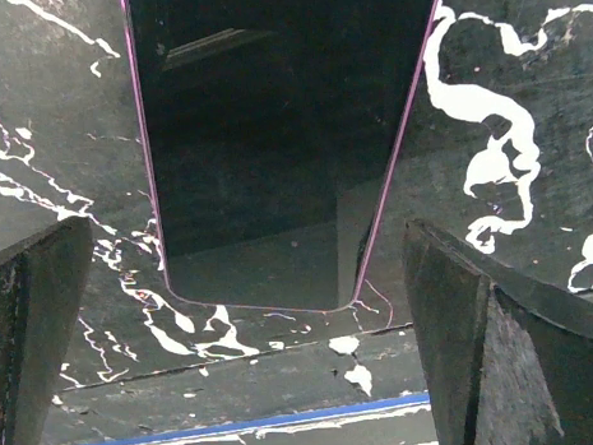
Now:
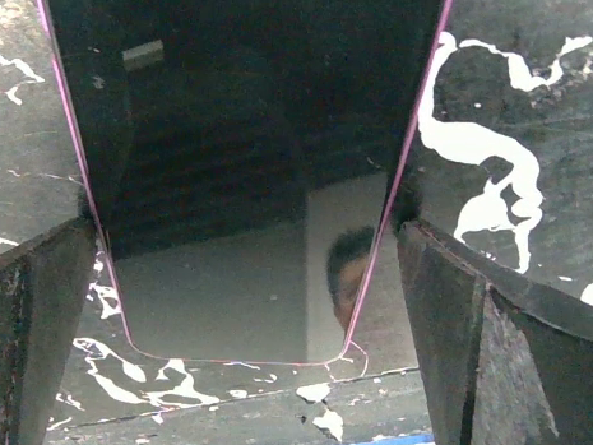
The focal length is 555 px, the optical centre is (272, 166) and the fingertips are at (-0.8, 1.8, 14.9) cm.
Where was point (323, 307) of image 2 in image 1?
[351, 251]
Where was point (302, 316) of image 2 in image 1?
[333, 261]
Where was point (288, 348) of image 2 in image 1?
[320, 297]
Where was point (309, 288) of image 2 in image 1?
[338, 228]
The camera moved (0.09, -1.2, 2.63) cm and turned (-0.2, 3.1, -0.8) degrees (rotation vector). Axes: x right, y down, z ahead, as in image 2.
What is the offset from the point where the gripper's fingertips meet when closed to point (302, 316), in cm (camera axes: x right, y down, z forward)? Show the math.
In image 1: (333, 261)
Lens distortion: small
With the camera's turn undone = (333, 261) rotated by (0.2, -3.1, 0.8) degrees = (301, 259)
Disparity in y = 259 − 316 = -57 px
Pixels from centre = 259 − 166 = 93 px
Depth = (focal length × move down − pixels from centre × move ahead) / disparity = (555 × (-1.2) − 93 × 2.63) / (-57) = (-666 − 244.59) / (-57) = -910.59 / (-57) = 16.0 cm
Right of the camera = (x − centre x) × depth / focal length = (302 − 272) × 16.0 / 555 = 0.9 cm
Down from the camera = (y − centre y) × depth / focal length = (316 − 166) × 16.0 / 555 = 4.3 cm
Offset = (right, down, depth) − fingertips = (0.9, 4.3, 16.0) − (-0.8, 1.8, 14.9) = (1.7, 2.5, 1.1) cm
If I closed now, would that point be between the fingertips? no
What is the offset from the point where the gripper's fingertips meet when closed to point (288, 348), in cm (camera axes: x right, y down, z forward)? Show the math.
In image 1: (320, 297)
Lens distortion: small
With the camera's turn undone = (320, 297) rotated by (0.2, -3.1, 0.8) degrees = (288, 295)
Disparity in y = 295 − 348 = -53 px
Pixels from centre = 295 − 166 = 129 px
Depth = (focal length × move down − pixels from centre × move ahead) / disparity = (555 × (-1.2) − 129 × 2.63) / (-53) = (-666 − 339.27) / (-53) = -1005.27 / (-53) = 19.0 cm
Right of the camera = (x − centre x) × depth / focal length = (288 − 272) × 19.0 / 555 = 0.5 cm
Down from the camera = (y − centre y) × depth / focal length = (348 − 166) × 19.0 / 555 = 6.2 cm
Offset = (right, down, depth) − fingertips = (0.5, 6.2, 19.0) − (-0.8, 1.8, 14.9) = (1.3, 4.4, 4.1) cm
If I closed now, would that point be between the fingertips? no
